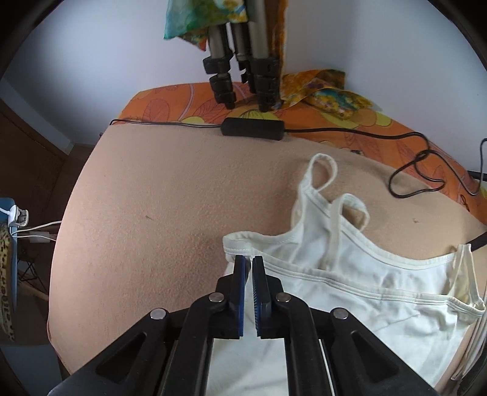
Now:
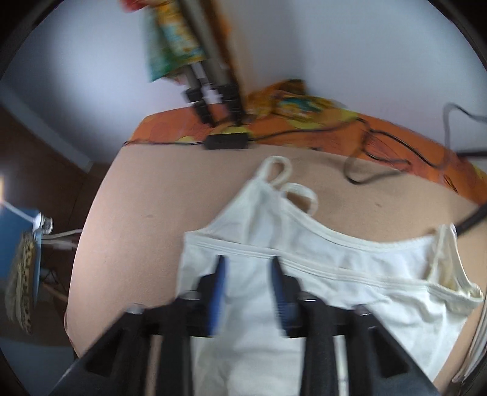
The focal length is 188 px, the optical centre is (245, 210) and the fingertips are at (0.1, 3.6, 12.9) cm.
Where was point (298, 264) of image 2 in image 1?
[350, 285]
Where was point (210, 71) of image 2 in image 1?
[250, 38]
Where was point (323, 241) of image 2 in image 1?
[371, 259]
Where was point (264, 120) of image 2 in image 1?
[296, 110]
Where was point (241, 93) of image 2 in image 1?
[280, 73]
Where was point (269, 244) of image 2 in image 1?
[318, 264]
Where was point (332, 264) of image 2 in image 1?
[378, 284]
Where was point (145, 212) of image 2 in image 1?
[143, 207]
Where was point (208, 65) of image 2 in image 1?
[251, 30]
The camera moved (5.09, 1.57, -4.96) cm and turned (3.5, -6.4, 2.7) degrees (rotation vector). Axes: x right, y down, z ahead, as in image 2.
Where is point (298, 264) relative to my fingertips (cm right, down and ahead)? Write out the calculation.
Same point in image 1: (350, 285)
Lens distortion: too large to triangulate
Estimated depth ≈ 16.2 cm
Right of the camera ≈ 4.8 cm
Down from the camera ≈ 4.9 cm
Offset = (right, down, depth) - fingertips = (4.8, 4.9, 16.2) - (0.1, 3.6, 12.9) = (4.7, 1.3, 3.3) cm
Would the fingertips close on that exact spot? no
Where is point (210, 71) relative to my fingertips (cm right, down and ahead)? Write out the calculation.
Same point in image 1: (250, 38)
Lens distortion: too large to triangulate
Estimated depth ≈ 16.6 cm
Right of the camera ≈ -3.9 cm
Down from the camera ≈ -15.7 cm
Offset = (right, down, depth) - fingertips = (-3.9, -15.7, 16.6) - (0.1, 3.6, 12.9) = (-4.0, -19.3, 3.7) cm
Would the fingertips close on that exact spot? no
